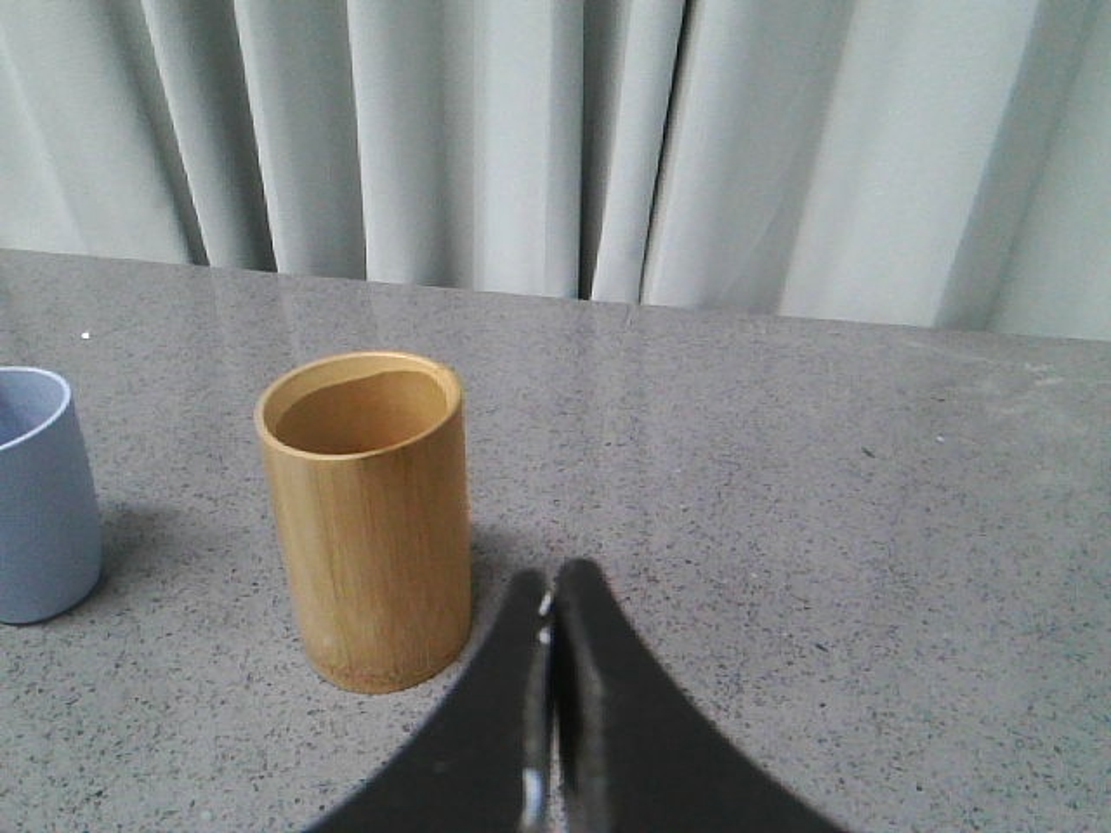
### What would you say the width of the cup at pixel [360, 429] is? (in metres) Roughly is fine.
about 0.07 m

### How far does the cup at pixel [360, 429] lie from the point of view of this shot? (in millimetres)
about 387 mm

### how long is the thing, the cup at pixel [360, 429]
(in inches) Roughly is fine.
about 6 in

